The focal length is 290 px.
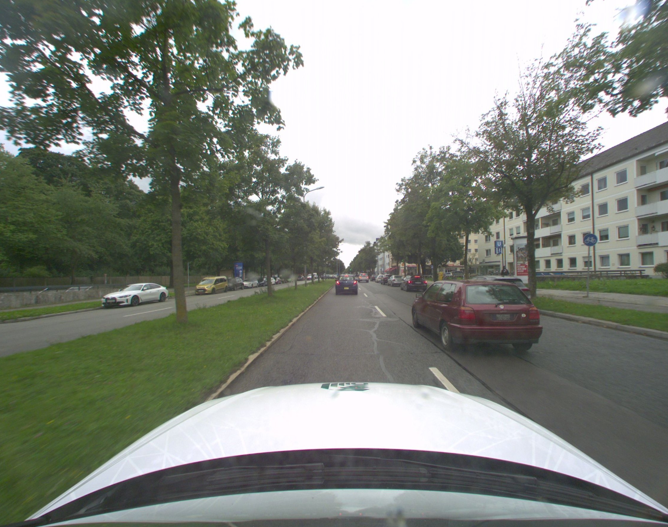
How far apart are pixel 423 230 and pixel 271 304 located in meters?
15.9

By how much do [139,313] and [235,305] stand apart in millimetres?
4410

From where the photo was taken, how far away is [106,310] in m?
17.0

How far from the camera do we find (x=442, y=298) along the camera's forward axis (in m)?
6.01

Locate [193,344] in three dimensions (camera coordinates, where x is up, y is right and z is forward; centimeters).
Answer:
(-161, -282, 583)

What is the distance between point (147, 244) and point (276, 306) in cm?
2936

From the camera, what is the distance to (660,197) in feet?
90.8

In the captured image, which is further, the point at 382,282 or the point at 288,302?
the point at 382,282

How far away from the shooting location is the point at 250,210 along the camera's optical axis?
481 inches

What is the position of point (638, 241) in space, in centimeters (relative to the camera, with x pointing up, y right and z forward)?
(214, 3069, 2843)

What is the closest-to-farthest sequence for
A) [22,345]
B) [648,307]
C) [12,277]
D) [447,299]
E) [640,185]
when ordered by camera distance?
[447,299] < [22,345] < [648,307] < [640,185] < [12,277]

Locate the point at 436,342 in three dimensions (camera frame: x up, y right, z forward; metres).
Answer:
(-1.70, 2.24, 6.20)

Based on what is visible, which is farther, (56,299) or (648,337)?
(56,299)

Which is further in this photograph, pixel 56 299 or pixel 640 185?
pixel 640 185

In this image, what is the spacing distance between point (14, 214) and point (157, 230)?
64.8 feet

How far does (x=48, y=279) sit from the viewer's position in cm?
3423

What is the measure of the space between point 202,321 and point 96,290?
20.9 meters

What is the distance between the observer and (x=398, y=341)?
20.5 feet

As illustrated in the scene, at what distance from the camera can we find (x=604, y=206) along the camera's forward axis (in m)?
33.2

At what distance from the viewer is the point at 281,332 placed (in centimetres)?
724

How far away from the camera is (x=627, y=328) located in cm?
740

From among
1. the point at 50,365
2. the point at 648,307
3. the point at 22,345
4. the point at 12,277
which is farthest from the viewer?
the point at 12,277

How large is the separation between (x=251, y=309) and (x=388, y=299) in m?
8.20
